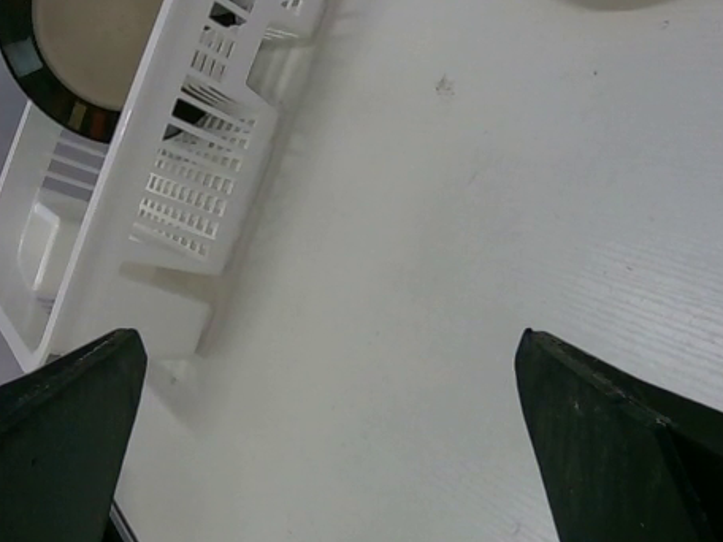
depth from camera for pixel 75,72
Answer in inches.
roughly 21.3 in

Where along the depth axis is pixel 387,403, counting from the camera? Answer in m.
roughly 0.386 m

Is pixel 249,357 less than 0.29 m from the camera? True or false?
false

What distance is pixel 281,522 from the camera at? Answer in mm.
roughly 426 mm

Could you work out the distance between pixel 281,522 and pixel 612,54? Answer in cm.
roughly 35.4 cm

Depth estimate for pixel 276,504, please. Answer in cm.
roughly 43.3 cm

